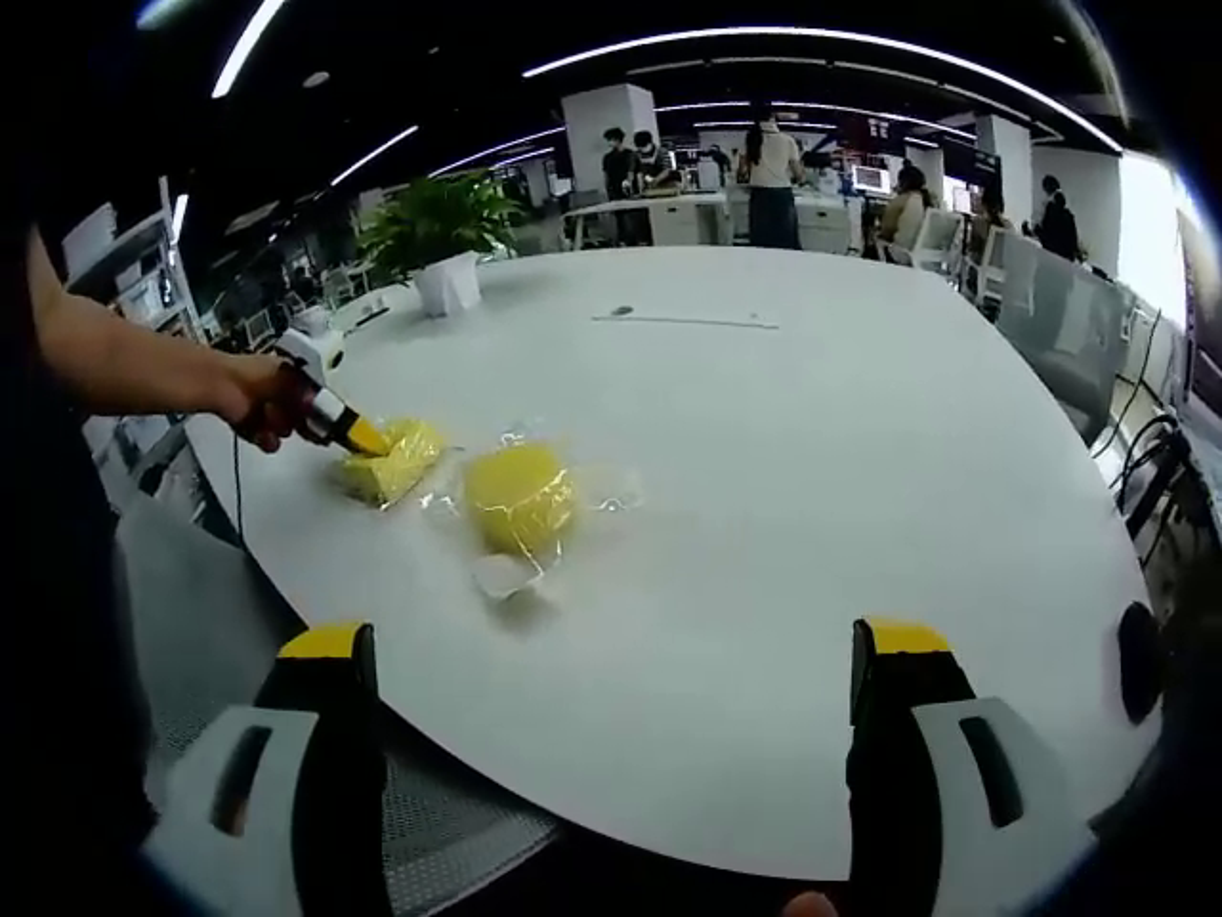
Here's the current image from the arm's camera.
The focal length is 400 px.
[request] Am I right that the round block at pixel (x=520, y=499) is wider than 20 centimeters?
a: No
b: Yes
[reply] a: No
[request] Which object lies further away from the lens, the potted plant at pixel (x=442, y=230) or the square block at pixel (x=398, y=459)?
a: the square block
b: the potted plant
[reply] b: the potted plant
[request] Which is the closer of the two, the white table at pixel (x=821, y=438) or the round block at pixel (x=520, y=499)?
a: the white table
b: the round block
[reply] b: the round block
